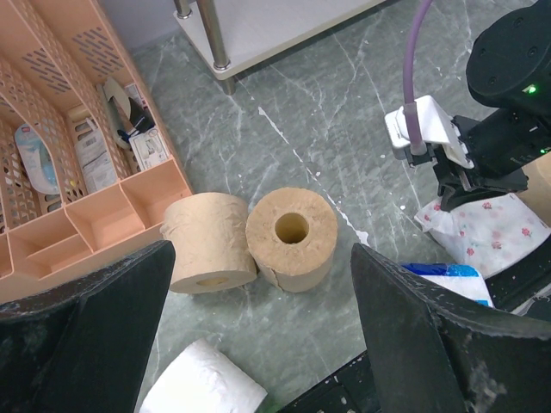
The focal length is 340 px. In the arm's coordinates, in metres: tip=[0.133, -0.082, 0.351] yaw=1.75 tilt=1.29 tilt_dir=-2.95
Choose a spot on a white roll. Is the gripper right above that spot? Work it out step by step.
White roll: at (201, 382)
Going straight down, the gripper lands at: (289, 325)
Gap right in the image ≈ -0.092 m
Gap up in the image ≈ -0.067 m
Image right, in the arm's axes = (cos(yaw), sin(yaw)) = (cos(1.75), sin(1.75)) = (-0.178, 0.984)
Image up, in the arm's axes = (-sin(yaw), cos(yaw)) = (-0.984, -0.178)
Move = gap right · image right + gap up · image up = -0.092 · (-0.178, 0.984) + (-0.067) · (-0.984, -0.178) = (0.082, -0.079) m
Goal = tip + move = (0.133, -0.082) + (0.082, -0.079) = (0.215, -0.161) m
Distance to move = √(0.082² + (-0.079)²) = 0.114 m
Lined up (within 0.02 m)? 0.114 ≥ 0.02, so no
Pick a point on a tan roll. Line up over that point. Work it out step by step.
Tan roll: at (291, 225)
Going straight down, the gripper lands at: (289, 325)
Gap right in the image ≈ 0.004 m
Gap up in the image ≈ 0.114 m
Image right, in the arm's axes = (cos(yaw), sin(yaw)) = (cos(1.75), sin(1.75)) = (-0.178, 0.984)
Image up, in the arm's axes = (-sin(yaw), cos(yaw)) = (-0.984, -0.178)
Move = gap right · image right + gap up · image up = 0.004 · (-0.178, 0.984) + 0.114 · (-0.984, -0.178) = (-0.113, -0.016) m
Goal = tip + move = (0.133, -0.082) + (-0.113, -0.016) = (0.020, -0.098) m
Distance to move = √((-0.113)² + (-0.016)²) = 0.114 m
Lined up to begin with (within 0.02 m)? 0.114 ≥ 0.02, so no
